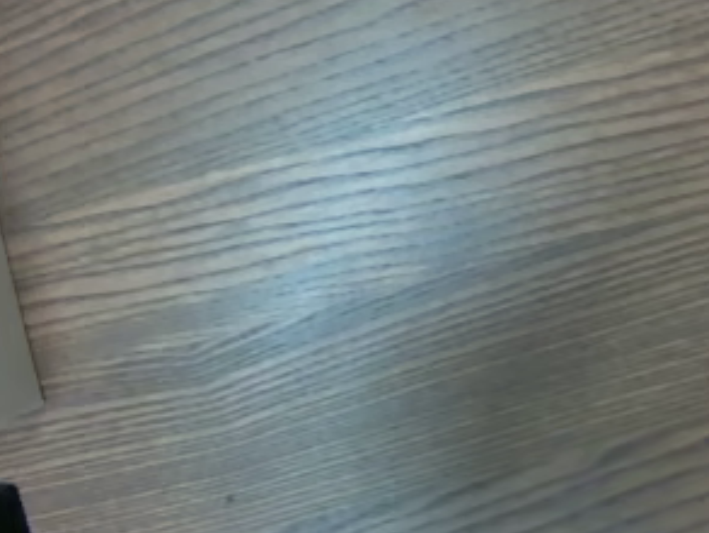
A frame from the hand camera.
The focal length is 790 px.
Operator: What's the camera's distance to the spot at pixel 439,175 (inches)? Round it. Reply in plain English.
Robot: The camera is separated from the spot at pixel 439,175 by 14 inches.
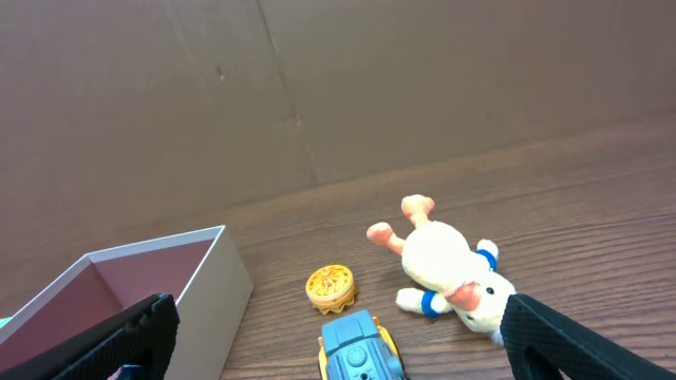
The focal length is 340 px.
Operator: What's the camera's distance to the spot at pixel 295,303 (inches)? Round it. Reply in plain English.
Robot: The camera is separated from the spot at pixel 295,303 by 15 inches.
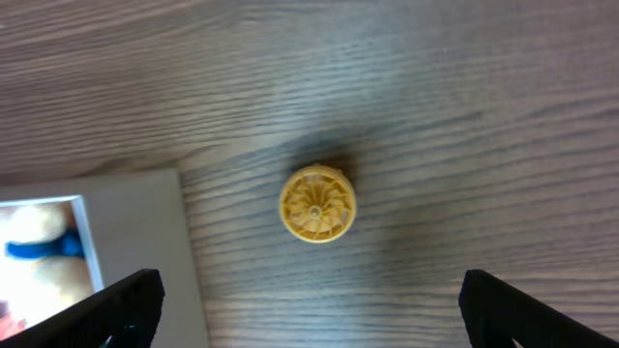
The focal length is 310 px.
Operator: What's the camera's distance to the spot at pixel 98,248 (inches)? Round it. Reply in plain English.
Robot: The camera is separated from the spot at pixel 98,248 by 6 inches.
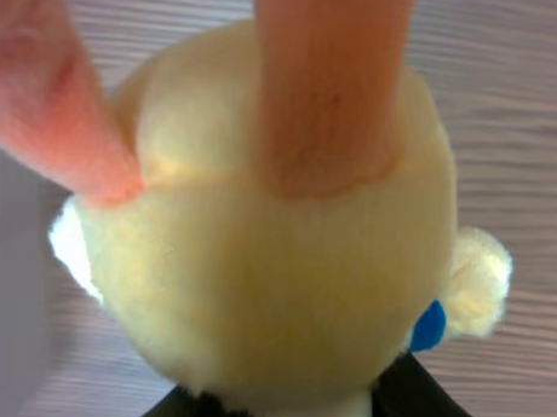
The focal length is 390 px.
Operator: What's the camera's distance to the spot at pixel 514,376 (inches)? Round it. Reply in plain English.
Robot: The camera is separated from the spot at pixel 514,376 by 11 inches.
